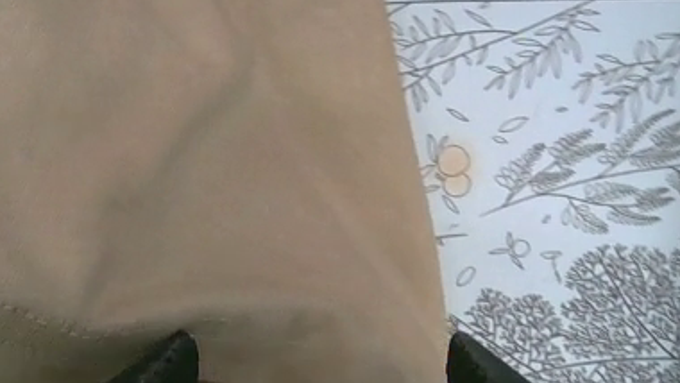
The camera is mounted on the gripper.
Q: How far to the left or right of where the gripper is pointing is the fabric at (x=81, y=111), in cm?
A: Left by 5.9 centimeters
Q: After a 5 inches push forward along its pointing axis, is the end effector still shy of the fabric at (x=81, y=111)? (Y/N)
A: N
